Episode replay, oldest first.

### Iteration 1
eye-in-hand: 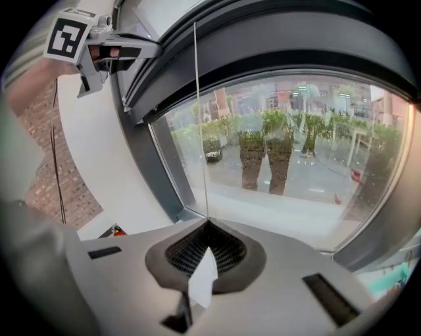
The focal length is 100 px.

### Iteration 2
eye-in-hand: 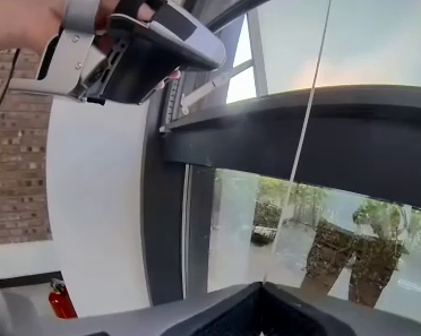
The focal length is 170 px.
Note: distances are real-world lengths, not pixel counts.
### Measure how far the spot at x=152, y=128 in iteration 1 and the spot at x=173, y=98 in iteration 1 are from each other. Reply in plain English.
It comes to 25.3 cm.

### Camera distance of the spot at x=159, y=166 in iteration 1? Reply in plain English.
Roughly 47.4 cm.

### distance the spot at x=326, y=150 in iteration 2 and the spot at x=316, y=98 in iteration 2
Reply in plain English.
About 5.0 cm.

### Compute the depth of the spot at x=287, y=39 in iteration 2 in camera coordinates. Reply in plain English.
Looks like 47.4 cm.

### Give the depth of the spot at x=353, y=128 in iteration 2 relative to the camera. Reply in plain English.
Depth: 11.3 cm.

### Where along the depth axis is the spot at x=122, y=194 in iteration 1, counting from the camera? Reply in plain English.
Roughly 36.2 cm.

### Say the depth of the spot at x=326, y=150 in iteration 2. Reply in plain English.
Roughly 13.4 cm from the viewpoint.

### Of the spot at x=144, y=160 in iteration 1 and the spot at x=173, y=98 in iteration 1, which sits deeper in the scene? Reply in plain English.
I think the spot at x=144, y=160 in iteration 1.

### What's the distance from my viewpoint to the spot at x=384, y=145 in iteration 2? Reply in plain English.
It's 9.1 cm away.

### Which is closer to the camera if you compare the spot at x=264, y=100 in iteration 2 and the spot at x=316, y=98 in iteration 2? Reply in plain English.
the spot at x=316, y=98 in iteration 2

